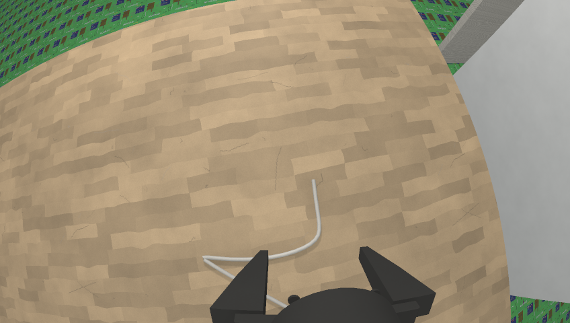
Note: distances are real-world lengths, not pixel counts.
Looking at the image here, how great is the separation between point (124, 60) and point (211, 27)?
10.4cm

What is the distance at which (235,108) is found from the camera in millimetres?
228

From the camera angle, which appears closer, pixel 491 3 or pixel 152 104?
pixel 152 104

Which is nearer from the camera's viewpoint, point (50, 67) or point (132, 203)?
point (132, 203)

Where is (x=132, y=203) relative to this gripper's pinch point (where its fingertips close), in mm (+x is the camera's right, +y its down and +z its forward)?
(-151, -25, 36)

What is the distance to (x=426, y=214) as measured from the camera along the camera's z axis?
8.25 inches

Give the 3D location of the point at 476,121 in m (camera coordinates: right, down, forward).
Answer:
(0.461, -0.096, 0.521)

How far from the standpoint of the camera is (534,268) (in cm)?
35.9

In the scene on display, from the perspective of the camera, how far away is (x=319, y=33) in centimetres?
25.6

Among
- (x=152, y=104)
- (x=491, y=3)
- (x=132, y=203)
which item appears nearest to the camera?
(x=132, y=203)

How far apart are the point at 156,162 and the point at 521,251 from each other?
2.278 ft

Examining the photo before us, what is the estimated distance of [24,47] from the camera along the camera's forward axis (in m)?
1.14

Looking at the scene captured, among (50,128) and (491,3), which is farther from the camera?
(491,3)

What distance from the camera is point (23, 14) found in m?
1.25

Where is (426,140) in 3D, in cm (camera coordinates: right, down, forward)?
(13.5, -2.0, 22.8)

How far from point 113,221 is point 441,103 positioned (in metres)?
0.34

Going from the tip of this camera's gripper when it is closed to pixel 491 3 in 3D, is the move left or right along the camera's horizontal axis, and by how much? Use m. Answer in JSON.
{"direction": "right", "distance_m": 0.817}

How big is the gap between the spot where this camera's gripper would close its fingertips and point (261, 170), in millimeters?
82

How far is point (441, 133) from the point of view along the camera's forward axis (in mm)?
231

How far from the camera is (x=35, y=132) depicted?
0.703 ft

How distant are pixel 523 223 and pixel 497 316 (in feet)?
1.20

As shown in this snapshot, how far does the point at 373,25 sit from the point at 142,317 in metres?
0.37

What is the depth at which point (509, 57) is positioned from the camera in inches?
14.63

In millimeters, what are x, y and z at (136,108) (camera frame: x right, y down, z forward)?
(-143, -52, 225)

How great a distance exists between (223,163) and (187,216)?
0.05 meters

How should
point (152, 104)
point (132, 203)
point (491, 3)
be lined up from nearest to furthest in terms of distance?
point (132, 203) → point (152, 104) → point (491, 3)
